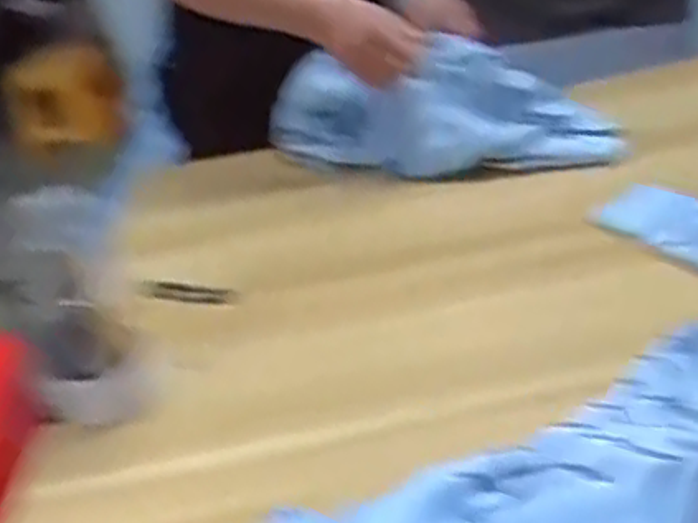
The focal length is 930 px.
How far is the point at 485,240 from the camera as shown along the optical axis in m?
0.904

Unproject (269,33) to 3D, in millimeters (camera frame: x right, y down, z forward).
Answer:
(-84, -242, 999)

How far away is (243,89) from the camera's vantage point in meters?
1.062

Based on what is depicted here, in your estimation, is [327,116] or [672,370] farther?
[327,116]

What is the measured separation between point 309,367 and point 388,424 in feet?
0.253

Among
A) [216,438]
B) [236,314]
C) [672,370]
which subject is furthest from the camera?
[236,314]

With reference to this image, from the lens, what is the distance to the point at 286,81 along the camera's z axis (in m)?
1.060

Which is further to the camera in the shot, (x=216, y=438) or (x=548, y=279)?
(x=548, y=279)

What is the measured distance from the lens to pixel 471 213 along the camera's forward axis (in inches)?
35.80

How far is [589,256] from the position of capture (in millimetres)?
855

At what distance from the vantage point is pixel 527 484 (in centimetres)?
57.4

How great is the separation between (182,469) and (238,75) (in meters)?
0.510

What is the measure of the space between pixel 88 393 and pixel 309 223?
0.995 feet

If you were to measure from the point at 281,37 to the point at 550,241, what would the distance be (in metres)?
0.361

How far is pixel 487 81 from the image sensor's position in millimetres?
1004

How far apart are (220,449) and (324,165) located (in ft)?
1.539

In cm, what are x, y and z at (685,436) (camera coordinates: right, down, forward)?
(20.5, 10.7, 56.0)

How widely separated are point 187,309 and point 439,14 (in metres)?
0.458

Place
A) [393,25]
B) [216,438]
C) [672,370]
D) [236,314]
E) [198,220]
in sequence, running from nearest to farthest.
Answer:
[672,370] → [216,438] → [236,314] → [393,25] → [198,220]

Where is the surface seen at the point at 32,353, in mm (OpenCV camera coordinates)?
(-252, 73, 760)

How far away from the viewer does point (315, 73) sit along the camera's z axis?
1028 mm

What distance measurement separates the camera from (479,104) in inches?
41.19

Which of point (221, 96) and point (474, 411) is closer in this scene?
point (474, 411)
